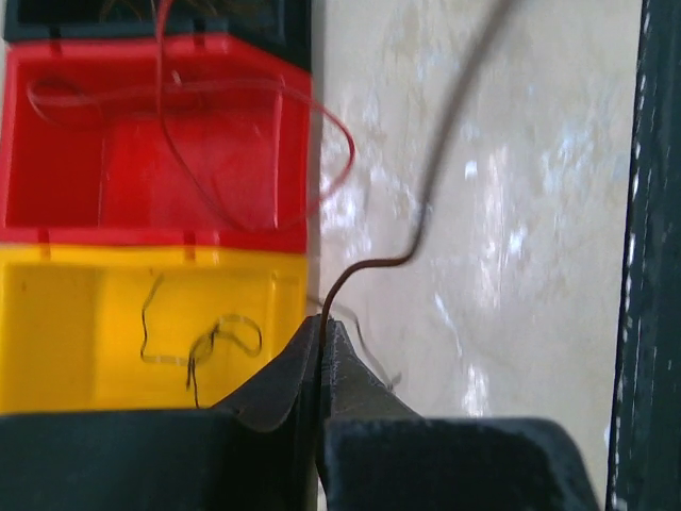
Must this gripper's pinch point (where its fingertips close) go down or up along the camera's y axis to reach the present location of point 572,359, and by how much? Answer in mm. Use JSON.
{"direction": "down", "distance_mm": 44}

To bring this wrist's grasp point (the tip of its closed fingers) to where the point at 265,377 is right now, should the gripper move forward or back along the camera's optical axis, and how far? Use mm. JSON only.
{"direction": "back", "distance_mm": 56}

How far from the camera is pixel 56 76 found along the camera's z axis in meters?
0.257

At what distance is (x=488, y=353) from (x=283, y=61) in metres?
0.237

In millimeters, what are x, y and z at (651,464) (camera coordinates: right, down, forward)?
(200, 135, 270)

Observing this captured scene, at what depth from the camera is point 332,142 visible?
30.5 cm

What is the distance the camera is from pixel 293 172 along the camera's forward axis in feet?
0.877

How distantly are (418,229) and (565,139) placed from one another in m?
0.120

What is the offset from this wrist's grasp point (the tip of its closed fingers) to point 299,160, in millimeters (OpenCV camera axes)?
(-23, -89, 122)

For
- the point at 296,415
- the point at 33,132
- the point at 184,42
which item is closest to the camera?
the point at 296,415

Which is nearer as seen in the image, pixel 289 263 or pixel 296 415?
pixel 296 415

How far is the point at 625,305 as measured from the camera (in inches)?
10.95

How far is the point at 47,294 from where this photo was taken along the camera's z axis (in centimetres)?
26.4

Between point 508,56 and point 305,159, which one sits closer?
point 305,159

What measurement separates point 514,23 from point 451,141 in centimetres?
9.7

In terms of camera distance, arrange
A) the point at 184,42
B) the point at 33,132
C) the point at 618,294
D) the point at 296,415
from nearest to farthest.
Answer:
the point at 296,415
the point at 184,42
the point at 33,132
the point at 618,294

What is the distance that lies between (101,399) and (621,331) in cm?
37.4

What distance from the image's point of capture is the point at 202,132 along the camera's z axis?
31.1 centimetres

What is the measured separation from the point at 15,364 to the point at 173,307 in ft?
0.317

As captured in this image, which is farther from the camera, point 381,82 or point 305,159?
point 381,82

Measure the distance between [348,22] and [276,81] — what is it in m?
0.093

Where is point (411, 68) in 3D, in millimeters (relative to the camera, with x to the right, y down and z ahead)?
(47, -139, 302)

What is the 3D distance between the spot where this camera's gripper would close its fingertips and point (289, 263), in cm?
11.8

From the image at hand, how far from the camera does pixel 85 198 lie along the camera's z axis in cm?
29.7

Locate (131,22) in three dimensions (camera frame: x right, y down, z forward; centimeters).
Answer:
(-12.6, -13.7, 23.8)

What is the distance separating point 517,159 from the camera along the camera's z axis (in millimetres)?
291

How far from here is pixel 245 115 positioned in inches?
12.08
